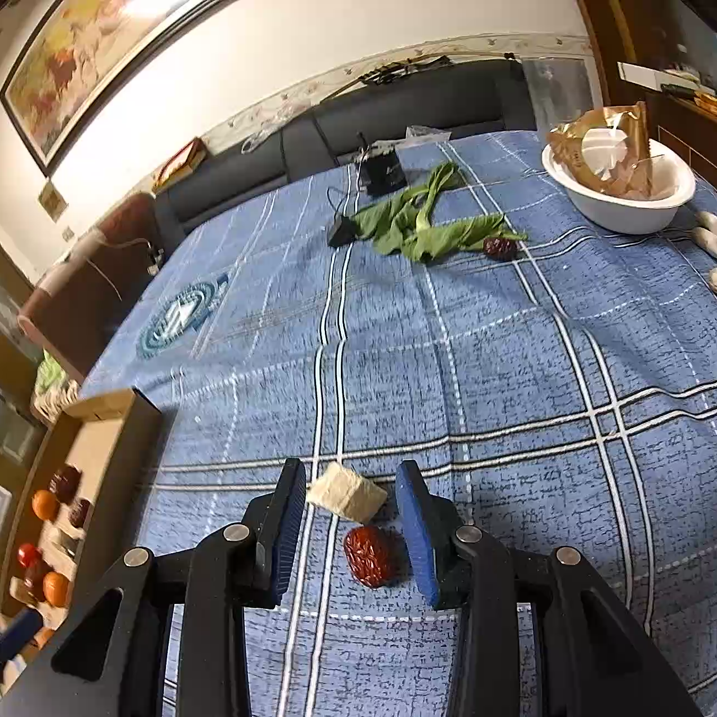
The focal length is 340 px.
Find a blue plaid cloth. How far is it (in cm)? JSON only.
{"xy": [517, 386], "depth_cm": 16.8}
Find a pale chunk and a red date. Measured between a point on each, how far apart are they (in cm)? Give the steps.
Pale chunk: at (346, 499), depth ≈ 14.3 cm
Red date: at (367, 556), depth ≈ 13.2 cm
Offset across the image ≈ 2.4 cm
Depth offset = 14.3 - 13.2 = 1.1 cm
Distance = √(offset across the image² + depth offset²) = √(2.4² + 1.1²) = 2.6 cm
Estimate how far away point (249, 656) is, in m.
0.13
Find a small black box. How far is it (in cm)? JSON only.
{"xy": [382, 171], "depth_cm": 35.9}
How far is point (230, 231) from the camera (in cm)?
52.1
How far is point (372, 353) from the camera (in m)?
0.22
